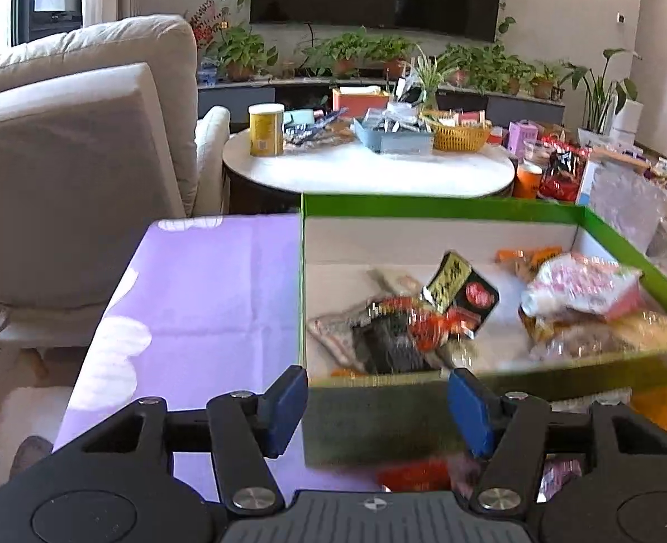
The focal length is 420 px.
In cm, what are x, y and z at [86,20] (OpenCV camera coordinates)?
(-131.1, -128.5, 159.0)

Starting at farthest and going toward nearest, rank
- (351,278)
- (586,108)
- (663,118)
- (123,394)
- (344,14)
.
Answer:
1. (663,118)
2. (586,108)
3. (344,14)
4. (351,278)
5. (123,394)

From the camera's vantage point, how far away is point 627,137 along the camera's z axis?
2508 millimetres

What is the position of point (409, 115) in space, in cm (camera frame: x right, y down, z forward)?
(19.6, -41.4, 104.0)

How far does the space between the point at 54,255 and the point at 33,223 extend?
91 millimetres

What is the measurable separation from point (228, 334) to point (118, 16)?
2361mm

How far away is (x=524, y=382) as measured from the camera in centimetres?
17.4

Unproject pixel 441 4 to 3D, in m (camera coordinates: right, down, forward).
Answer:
(0.635, -1.676, 2.166)

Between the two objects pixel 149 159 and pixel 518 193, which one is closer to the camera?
pixel 149 159

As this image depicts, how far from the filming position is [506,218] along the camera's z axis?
355 millimetres

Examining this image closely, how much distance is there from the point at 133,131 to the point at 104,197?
0.134 metres

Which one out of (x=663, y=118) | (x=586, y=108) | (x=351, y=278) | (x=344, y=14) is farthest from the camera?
(x=663, y=118)

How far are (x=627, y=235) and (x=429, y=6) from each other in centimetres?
245.2

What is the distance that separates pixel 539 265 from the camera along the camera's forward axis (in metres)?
0.337

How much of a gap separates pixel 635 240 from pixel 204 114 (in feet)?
7.491

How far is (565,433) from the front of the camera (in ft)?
0.265

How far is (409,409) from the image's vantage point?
0.580 ft

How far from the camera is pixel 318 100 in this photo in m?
2.246

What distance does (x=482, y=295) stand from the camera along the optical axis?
268 millimetres

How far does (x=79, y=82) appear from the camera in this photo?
1.352 ft

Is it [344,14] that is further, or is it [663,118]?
[663,118]

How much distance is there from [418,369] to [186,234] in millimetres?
284

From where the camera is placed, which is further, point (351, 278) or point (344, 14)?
point (344, 14)
